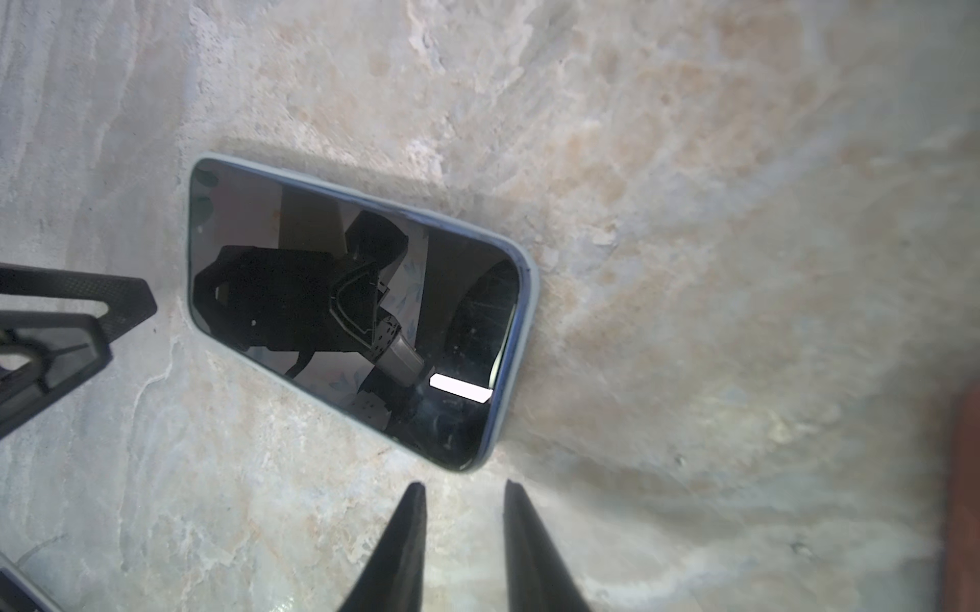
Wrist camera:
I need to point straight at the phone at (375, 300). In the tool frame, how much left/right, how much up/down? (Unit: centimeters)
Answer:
Left 2.8 cm and up 3.8 cm
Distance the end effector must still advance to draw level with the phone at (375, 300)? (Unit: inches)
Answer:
1.6 in
